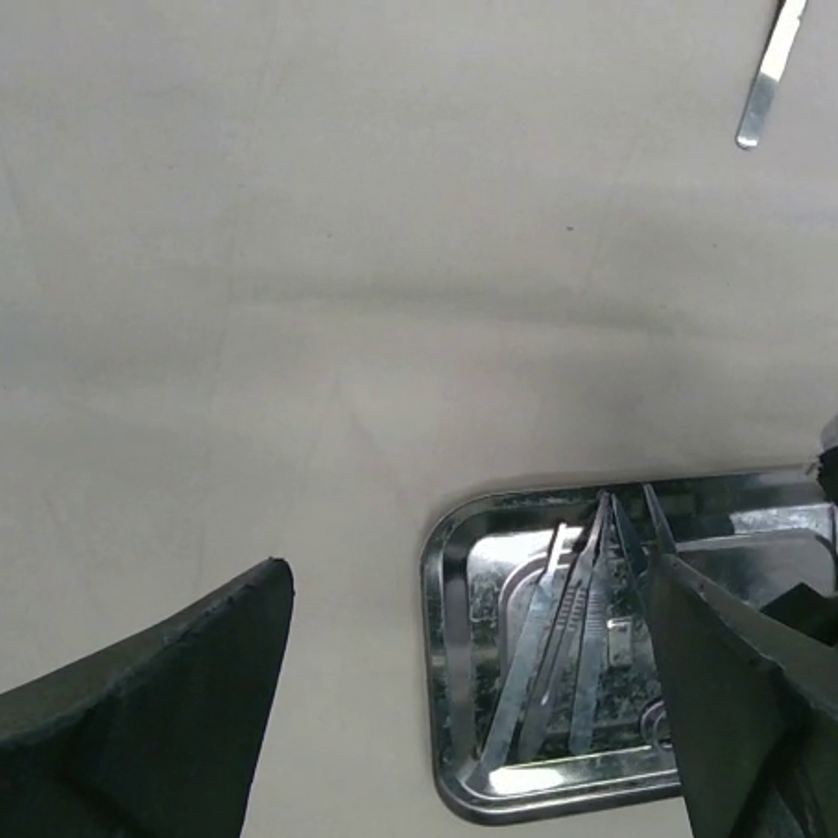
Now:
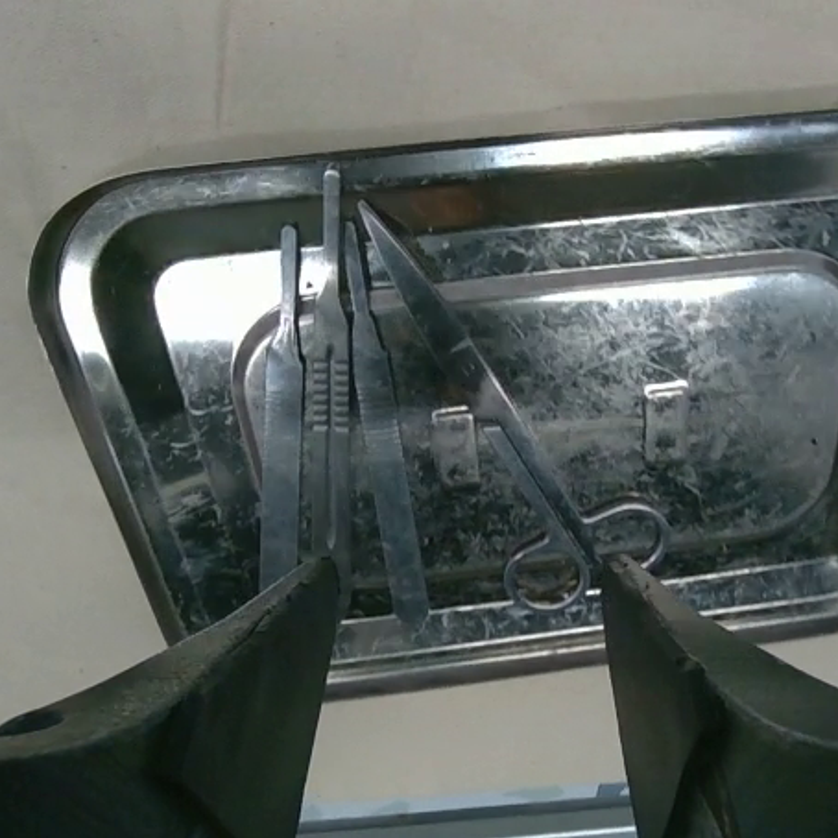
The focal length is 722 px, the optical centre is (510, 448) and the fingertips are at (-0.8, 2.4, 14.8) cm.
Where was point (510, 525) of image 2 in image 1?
[645, 692]
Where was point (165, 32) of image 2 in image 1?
[508, 426]
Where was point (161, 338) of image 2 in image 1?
[465, 577]
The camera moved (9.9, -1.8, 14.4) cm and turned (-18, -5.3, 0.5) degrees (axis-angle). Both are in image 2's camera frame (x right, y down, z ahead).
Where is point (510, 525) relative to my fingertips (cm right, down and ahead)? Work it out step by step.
In image 1: (645, 692)
Lens distortion: small
Without the rotation = (645, 692) rotated by (18, 5.3, -0.5) degrees = (708, 457)
Shift in x = 708 − 510 = 198 px
Pixels from centre = 708 − 510 = 198 px
Depth = (focal length × move right − pixels from centre × move ahead) / shift = (722 × 9.9 − 198 × 14.4) / 198 = (7147.8 − 2851.2) / 198 = 4296.6 / 198 = 21.7 cm
Right of the camera = (x − centre x) × depth / focal length = (510 − 510) × 21.7 / 722 = 0.0 cm
Down from the camera = (y − centre y) × depth / focal length = (525 − 448) × 21.7 / 722 = 2.3 cm
From the fingertips = (right, down, depth) − fingertips = (0.0, 2.3, 21.7) − (-0.8, 2.4, 14.8) = (0.8, -0.1, 6.9) cm
Between the fingers? no
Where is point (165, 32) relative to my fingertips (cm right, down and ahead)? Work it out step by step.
In image 1: (508, 426)
Lens distortion: small
Without the rotation = (508, 426) rotated by (18, 5.3, -0.5) degrees = (576, 188)
Shift in x = 576 − 165 = 411 px
Pixels from centre = 576 − 510 = 66 px
Depth = (focal length × move right − pixels from centre × move ahead) / shift = (722 × 9.9 − 66 × 14.4) / 411 = (7147.8 − 950.4) / 411 = 6197.4 / 411 = 15.1 cm
Right of the camera = (x − centre x) × depth / focal length = (165 − 510) × 15.1 / 722 = -7.2 cm
Down from the camera = (y − centre y) × depth / focal length = (32 − 448) × 15.1 / 722 = -8.7 cm
From the fingertips = (right, down, depth) − fingertips = (-7.2, -8.7, 15.1) − (-0.8, 2.4, 14.8) = (-6.4, -11.1, 0.3) cm
Between the fingers? no
